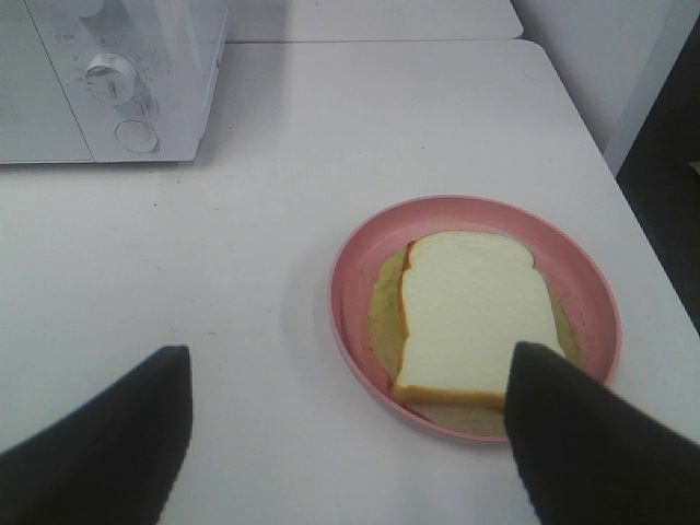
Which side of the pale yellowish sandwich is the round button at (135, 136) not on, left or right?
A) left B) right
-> B
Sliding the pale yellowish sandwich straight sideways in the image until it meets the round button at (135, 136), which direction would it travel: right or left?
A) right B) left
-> B
